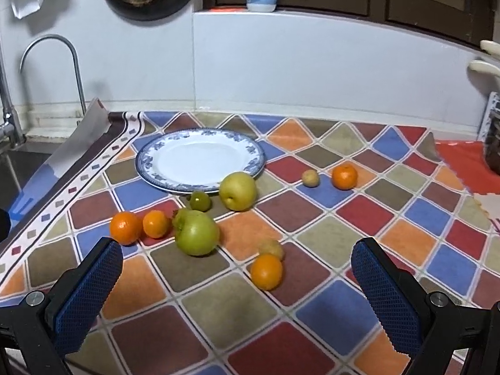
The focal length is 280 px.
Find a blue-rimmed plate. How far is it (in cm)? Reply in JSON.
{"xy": [184, 161], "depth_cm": 47.0}
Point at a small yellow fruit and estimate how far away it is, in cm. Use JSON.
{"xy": [309, 178], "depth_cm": 40.6}
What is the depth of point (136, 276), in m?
0.26
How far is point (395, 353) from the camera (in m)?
0.17
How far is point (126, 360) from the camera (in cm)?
17.8
